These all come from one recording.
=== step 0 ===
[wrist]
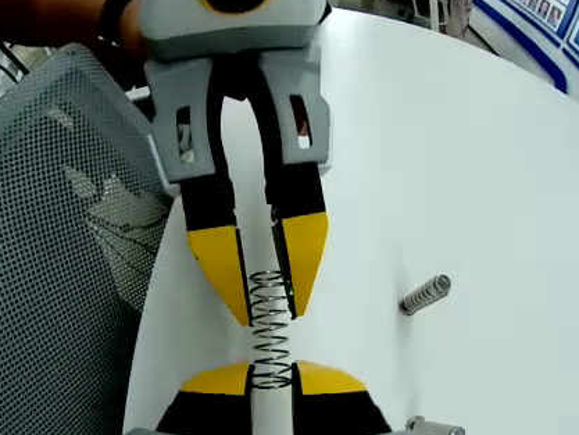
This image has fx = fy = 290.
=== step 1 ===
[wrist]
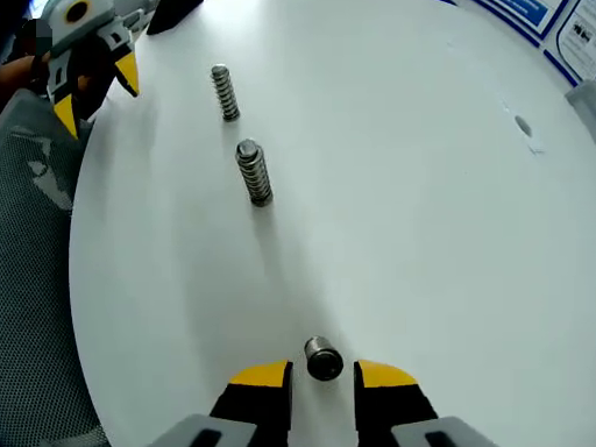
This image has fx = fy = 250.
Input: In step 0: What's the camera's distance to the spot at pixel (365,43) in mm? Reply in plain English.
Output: Close to 439 mm.
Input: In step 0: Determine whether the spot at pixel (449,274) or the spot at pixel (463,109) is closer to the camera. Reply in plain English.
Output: The spot at pixel (449,274) is the nearer one.
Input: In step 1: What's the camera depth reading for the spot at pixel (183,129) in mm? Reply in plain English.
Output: It's 211 mm away.
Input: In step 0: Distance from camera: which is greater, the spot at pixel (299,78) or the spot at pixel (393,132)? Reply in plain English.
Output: The farther one is the spot at pixel (393,132).
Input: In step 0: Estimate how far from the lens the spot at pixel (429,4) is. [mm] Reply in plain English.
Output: The camera is 1513 mm from the spot at pixel (429,4).
